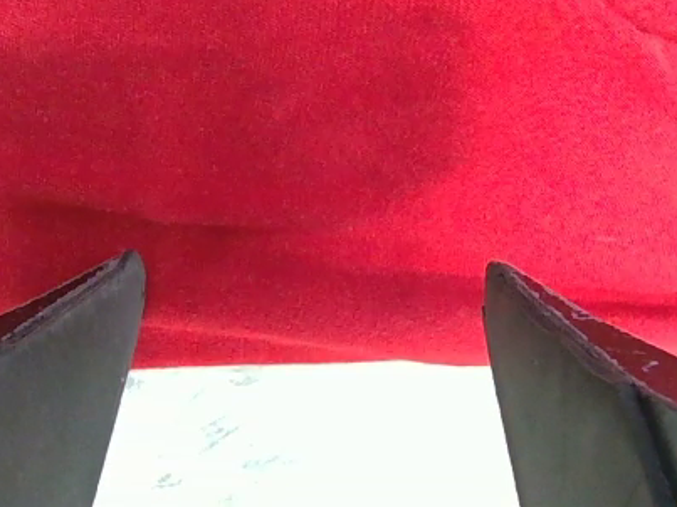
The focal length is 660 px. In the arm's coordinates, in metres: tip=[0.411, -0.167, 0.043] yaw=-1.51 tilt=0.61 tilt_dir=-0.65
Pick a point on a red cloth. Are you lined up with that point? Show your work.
Red cloth: at (330, 49)
Where the gripper would land if lowered straight down: (269, 221)
Error right in the picture ≈ 0.016 m
Error up in the picture ≈ 0.044 m
Picture right, in the arm's axes = (cos(yaw), sin(yaw)) = (cos(-1.51), sin(-1.51)) = (0.061, -0.998)
Picture up, in the arm's axes = (-sin(yaw), cos(yaw)) = (0.998, 0.061)
Move = error right * picture right + error up * picture up = 0.016 * (0.061, -0.998) + 0.044 * (0.998, 0.061) = (0.045, -0.013) m
Target = tip + move = (0.411, -0.167) + (0.045, -0.013) = (0.456, -0.180) m
Length of the move = sqrt(0.045^2 + (-0.013)^2) = 0.047 m
Lined up (within 0.02 m)? 0.047 >= 0.02, so no
